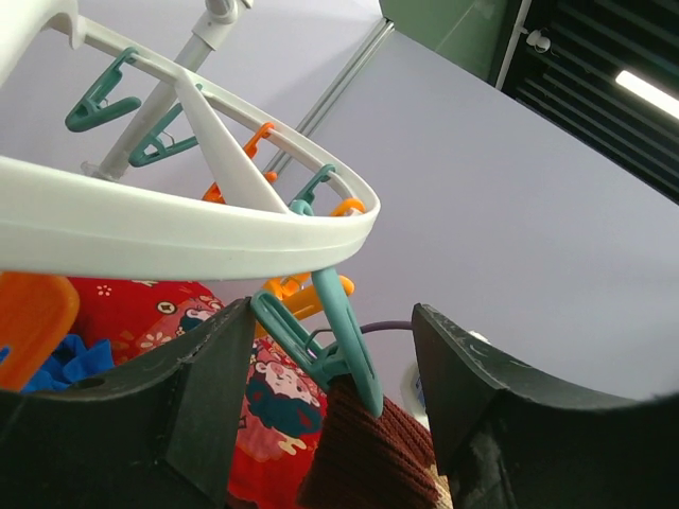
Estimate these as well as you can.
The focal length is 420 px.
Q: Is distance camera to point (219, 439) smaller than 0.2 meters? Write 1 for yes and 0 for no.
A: 1
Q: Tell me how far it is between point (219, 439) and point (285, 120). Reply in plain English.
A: They're about 0.969 meters apart.
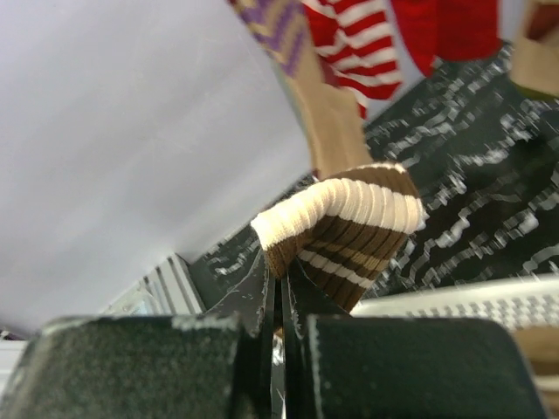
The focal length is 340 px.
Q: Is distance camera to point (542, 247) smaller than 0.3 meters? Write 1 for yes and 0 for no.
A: 0
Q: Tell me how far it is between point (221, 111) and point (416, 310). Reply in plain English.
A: They're about 0.438 meters apart.
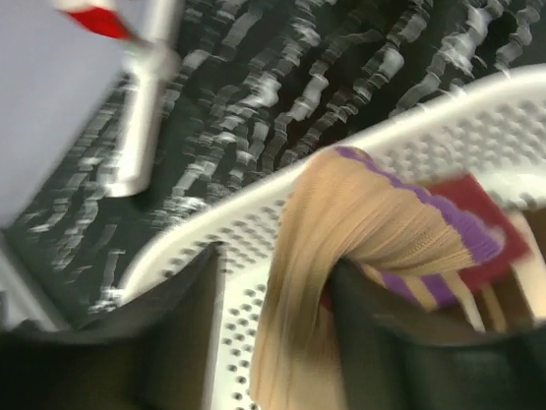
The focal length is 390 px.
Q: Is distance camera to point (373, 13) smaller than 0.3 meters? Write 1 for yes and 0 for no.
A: 0
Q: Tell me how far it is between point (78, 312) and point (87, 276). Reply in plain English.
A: They're about 0.038 meters apart.
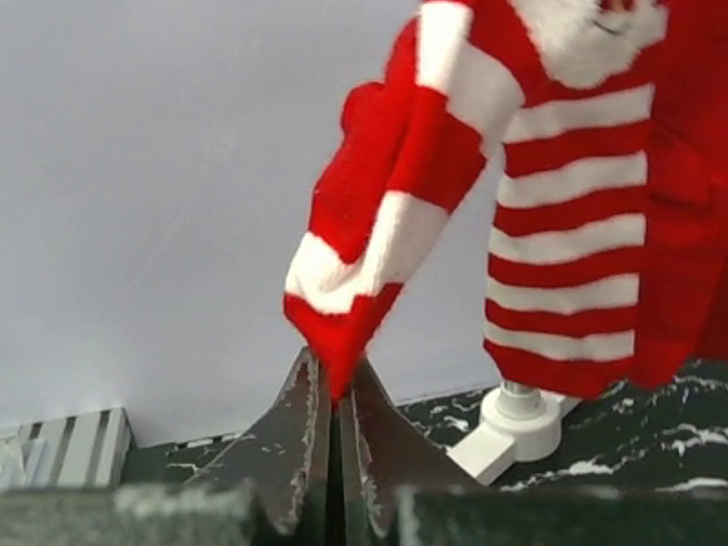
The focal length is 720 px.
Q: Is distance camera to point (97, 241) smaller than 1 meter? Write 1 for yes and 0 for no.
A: 1
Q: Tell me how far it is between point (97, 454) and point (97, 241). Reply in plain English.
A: They're about 0.172 meters apart.
